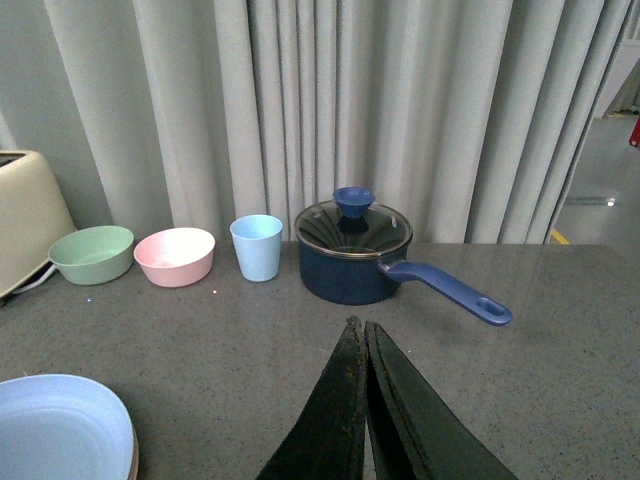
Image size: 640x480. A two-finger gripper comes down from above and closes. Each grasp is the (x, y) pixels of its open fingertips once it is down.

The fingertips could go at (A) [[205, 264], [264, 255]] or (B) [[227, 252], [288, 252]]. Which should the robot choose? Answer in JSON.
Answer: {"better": "B", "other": "finger_hits_object"}

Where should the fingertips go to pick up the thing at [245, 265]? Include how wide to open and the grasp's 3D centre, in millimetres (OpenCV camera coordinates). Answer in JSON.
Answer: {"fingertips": [[227, 256], [288, 250]], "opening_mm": 89, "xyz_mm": [-91, 13, 587]}

